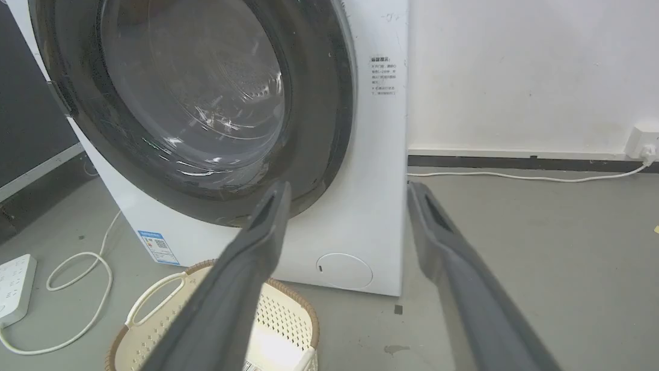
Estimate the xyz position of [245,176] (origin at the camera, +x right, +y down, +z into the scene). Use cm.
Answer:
(-13.0, -1.4, 45.5)

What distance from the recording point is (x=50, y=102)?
101.5 cm

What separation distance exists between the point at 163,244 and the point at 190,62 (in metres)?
0.447

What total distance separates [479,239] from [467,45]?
0.521 m

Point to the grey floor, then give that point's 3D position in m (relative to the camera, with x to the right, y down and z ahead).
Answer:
(559, 261), at (0.522, 0.173, 0.645)

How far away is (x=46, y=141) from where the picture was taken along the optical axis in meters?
1.020

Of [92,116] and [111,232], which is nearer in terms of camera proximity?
[92,116]

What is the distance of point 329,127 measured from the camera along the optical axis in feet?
1.147

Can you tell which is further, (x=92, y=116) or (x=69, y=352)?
(x=69, y=352)

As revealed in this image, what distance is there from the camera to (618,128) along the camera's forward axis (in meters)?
0.789

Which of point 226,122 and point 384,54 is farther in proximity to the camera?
point 226,122

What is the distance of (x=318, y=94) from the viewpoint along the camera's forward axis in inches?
13.19

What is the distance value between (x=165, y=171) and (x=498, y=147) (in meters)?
0.915

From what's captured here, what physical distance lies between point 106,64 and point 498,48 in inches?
34.53

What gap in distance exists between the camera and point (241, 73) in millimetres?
429

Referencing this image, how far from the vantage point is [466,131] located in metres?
0.907

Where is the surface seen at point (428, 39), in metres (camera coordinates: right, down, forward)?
(0.274, -0.405, 0.790)

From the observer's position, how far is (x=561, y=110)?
31.52 inches
